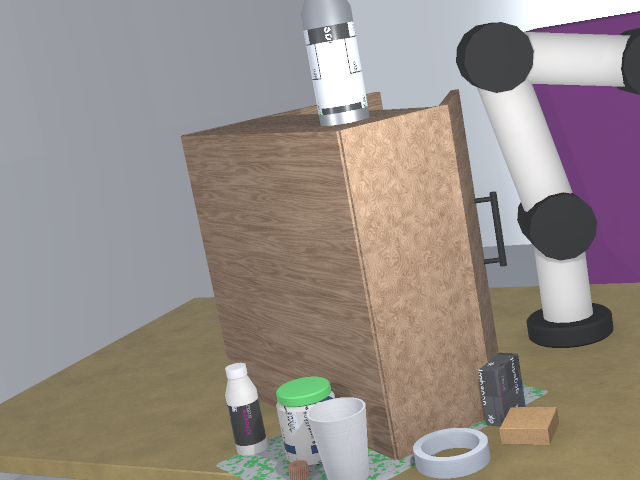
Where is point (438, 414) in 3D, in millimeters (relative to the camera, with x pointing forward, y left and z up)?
(1328, -162, -238)

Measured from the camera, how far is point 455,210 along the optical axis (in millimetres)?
1320

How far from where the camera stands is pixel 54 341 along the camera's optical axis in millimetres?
4053

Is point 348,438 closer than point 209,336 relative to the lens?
Yes

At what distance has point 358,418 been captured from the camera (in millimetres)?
1231

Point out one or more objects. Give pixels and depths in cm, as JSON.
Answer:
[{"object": "box", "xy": [529, 426], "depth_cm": 127.1}]

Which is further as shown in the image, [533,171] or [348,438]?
[533,171]

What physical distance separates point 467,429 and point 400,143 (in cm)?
39.0

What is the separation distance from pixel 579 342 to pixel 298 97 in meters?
4.452

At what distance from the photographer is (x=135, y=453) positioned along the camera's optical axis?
1.487 meters

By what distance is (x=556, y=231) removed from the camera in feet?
5.108

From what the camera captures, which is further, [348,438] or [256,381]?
[256,381]

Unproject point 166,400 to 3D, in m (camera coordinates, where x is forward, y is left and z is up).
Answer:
(1.696, 0.268, -0.280)

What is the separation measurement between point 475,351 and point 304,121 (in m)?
0.417

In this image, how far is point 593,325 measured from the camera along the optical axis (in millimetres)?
1581

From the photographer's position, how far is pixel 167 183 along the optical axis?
4.753m

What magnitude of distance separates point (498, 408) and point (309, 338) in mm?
285

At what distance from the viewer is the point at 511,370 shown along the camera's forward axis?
4.441 feet
